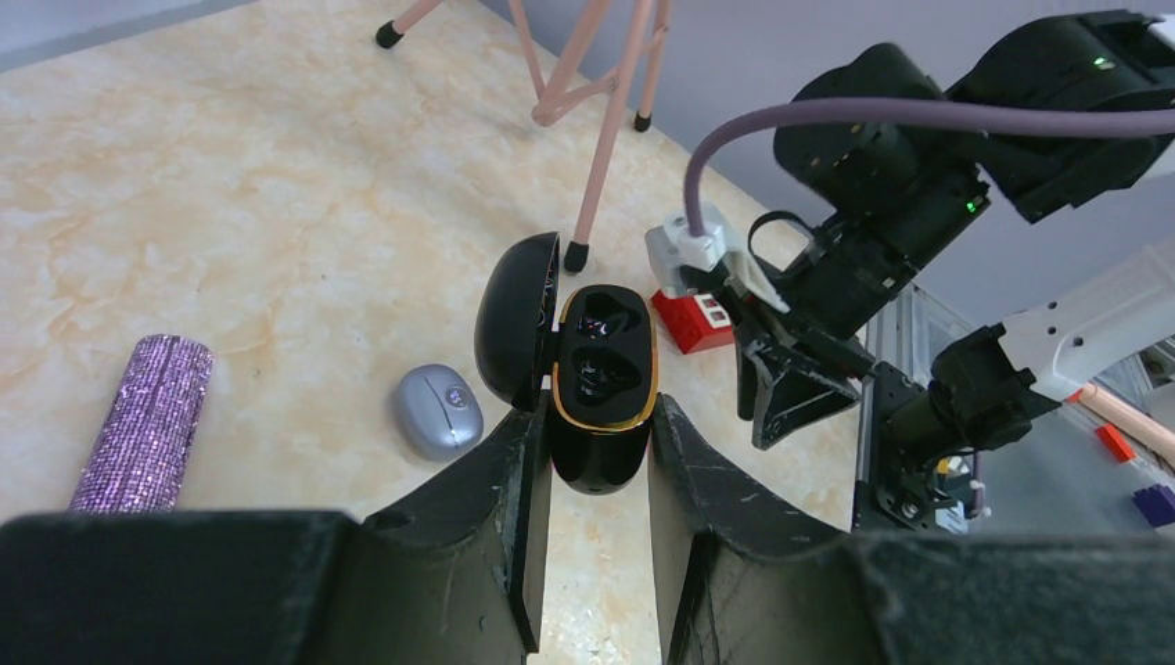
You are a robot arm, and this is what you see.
The width across the lid near [516, 315] works out to 0.016m.
The vector from the lid near [516, 315] to the glossy black oval charging case near [597, 356] has a length of 0.020m.
